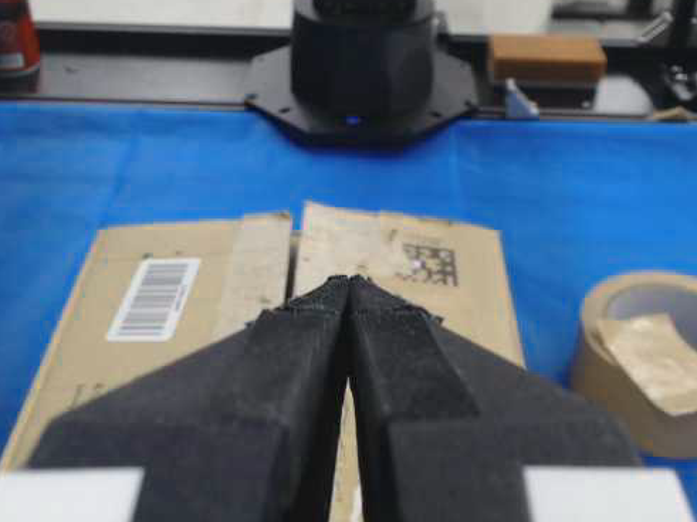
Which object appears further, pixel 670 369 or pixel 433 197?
pixel 433 197

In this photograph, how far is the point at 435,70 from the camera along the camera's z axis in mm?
877

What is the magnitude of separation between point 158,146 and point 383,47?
0.695 ft

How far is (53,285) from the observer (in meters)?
0.611

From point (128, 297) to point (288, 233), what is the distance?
0.083 metres

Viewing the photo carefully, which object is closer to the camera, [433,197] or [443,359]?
[443,359]

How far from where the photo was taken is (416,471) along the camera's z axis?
0.068 meters

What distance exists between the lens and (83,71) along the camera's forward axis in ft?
3.084

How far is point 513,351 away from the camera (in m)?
0.377

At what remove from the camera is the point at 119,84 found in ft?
2.989

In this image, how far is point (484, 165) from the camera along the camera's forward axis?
748 millimetres

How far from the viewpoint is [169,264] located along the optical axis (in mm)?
426

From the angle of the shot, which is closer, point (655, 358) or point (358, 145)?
point (655, 358)

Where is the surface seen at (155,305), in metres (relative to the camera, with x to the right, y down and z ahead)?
(-0.085, 0.020, 0.398)

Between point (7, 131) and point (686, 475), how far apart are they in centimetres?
62.8

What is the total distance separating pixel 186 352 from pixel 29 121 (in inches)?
20.91

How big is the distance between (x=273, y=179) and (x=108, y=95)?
25.4 cm

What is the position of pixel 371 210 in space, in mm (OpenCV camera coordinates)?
(17, -38, 687)

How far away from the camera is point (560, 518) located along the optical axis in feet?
0.208

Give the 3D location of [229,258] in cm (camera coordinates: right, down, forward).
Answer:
(-5.6, -0.1, 42.7)

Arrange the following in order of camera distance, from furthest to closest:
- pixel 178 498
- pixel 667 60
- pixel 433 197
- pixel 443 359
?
pixel 667 60 > pixel 433 197 > pixel 443 359 > pixel 178 498

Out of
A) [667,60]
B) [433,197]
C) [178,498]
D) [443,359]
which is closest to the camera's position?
[178,498]

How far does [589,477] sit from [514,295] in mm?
538
